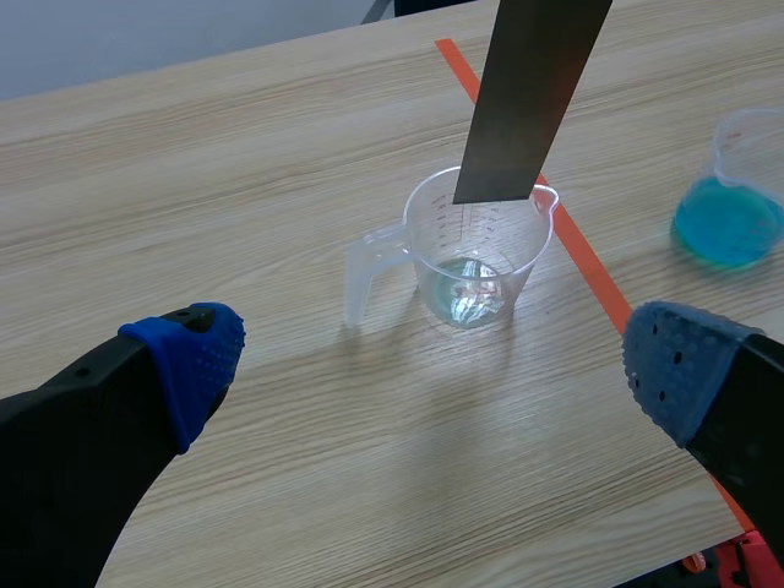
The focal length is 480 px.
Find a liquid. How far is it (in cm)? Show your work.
Position in the image: (730, 226)
Edge pixels: (710, 259), (746, 187)
Span in pixels = √((746 - 710)² + (259 - 187)²) = 80 px
Physical span ≈ 5.9 cm
Depth = focal length · physical span / span in pixels = 480 · 5.9 / 80 = 35.4 cm
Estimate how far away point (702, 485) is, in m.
0.301
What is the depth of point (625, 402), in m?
0.328
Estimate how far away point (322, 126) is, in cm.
47.8
